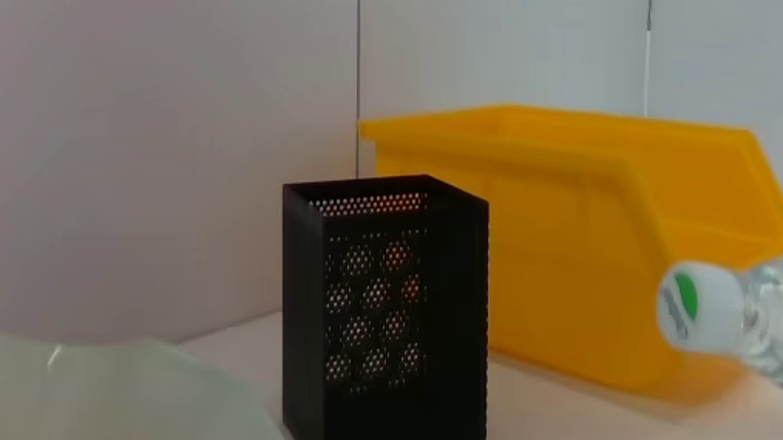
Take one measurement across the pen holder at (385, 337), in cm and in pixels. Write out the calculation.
Real size ≈ 8.9 cm
Edge pixels: (283, 324), (487, 325)
Size in the image = √((487 − 283)² + (325 − 324)²) = 204 px
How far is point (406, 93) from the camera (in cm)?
64.1
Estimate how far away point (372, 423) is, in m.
0.369
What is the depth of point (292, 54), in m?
0.557
